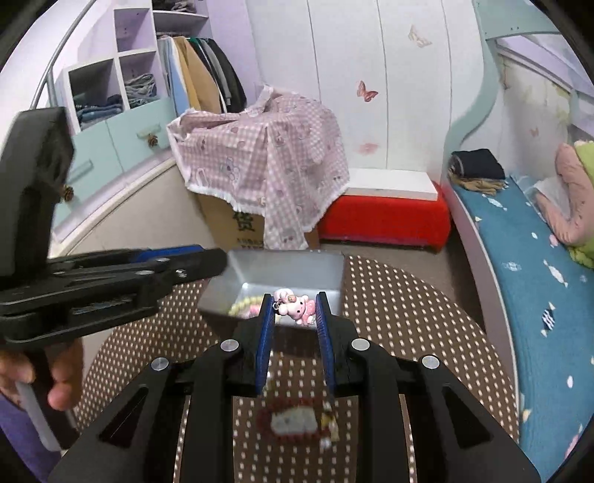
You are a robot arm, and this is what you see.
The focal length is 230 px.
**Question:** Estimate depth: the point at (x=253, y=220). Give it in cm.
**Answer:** 95.4 cm.

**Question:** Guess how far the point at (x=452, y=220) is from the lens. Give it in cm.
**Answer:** 110.3 cm.

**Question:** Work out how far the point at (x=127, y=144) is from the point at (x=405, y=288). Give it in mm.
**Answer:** 1006 mm.

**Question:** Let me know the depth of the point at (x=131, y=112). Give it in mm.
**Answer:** 633 mm.

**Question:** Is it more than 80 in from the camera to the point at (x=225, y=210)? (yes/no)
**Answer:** No.

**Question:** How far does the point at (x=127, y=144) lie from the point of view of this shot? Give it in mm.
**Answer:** 666 mm.

